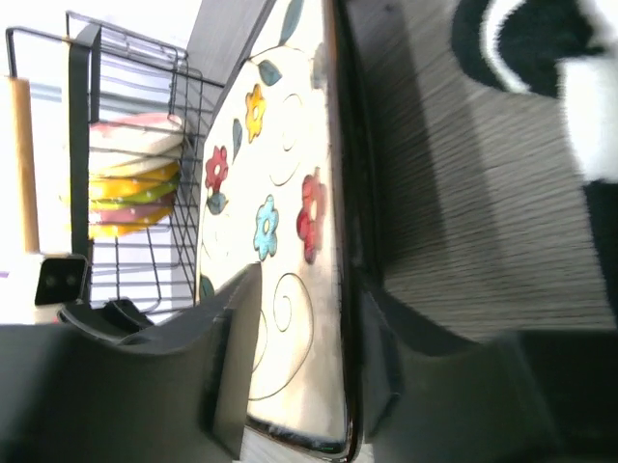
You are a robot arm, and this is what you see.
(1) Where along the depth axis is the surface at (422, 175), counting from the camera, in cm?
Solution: 17.5 cm.
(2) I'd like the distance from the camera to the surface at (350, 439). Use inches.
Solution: 4.7 in.
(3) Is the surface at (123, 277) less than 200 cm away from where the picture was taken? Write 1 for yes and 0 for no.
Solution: 1
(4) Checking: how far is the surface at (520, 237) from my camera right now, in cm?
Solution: 13.3 cm.
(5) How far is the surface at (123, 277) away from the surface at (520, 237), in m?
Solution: 0.783 m.
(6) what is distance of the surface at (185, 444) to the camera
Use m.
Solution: 0.070 m.
